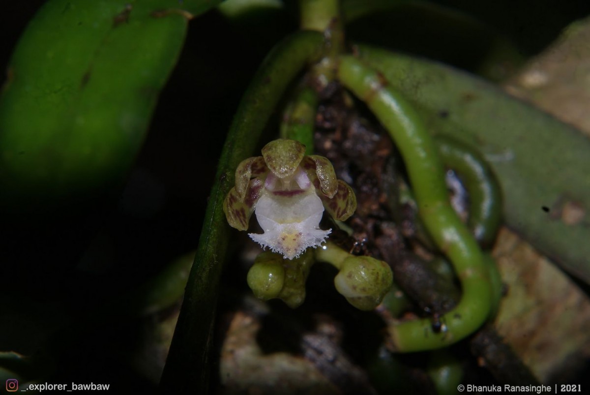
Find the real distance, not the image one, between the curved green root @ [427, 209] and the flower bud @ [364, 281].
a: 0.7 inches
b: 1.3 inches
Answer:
a
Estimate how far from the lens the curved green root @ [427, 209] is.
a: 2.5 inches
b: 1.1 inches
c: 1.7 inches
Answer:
a
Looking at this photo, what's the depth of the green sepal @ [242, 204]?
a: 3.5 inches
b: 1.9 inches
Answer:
b
